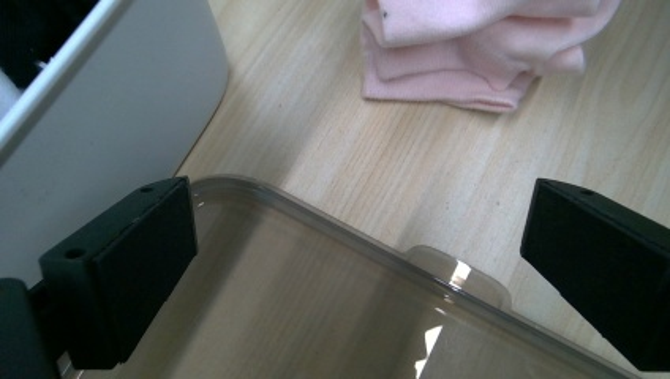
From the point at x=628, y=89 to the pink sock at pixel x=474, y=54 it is eight centimetres.
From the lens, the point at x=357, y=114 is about fifteen centimetres away.
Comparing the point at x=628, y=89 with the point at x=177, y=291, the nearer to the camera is the point at x=177, y=291.
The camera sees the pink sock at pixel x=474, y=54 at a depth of fourteen centimetres.
